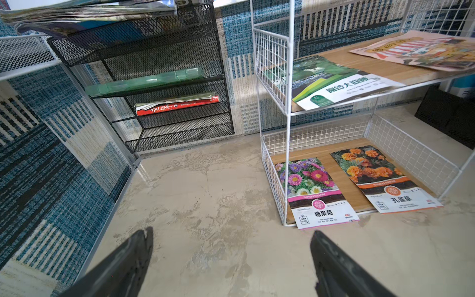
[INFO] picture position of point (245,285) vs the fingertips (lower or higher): Lower.
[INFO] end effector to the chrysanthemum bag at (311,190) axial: 23 cm.
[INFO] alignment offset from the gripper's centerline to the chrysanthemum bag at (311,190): 19 cm right, then 17 cm down.
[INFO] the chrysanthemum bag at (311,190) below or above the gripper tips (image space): Above.
